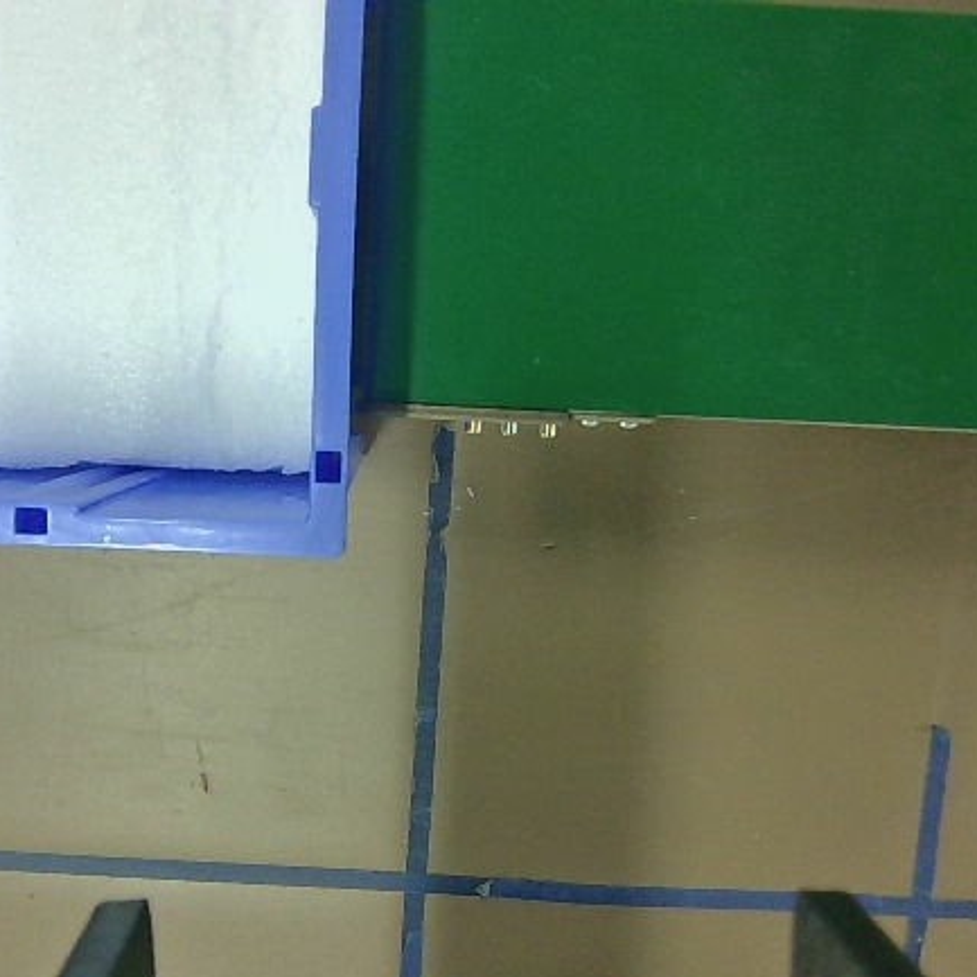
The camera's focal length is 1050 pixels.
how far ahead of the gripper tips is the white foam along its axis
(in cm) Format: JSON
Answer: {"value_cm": 28.1}
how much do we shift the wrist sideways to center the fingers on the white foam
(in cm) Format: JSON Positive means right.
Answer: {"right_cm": -12.1}
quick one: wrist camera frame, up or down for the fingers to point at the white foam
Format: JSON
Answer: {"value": "up"}
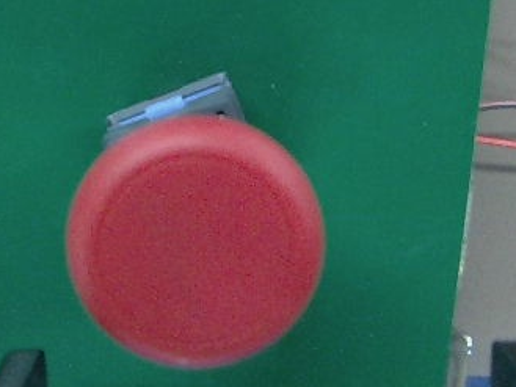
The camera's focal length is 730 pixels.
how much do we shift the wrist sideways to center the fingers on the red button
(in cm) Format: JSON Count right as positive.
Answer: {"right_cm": -1.4}
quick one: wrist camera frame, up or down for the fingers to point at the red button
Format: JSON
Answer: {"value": "up"}
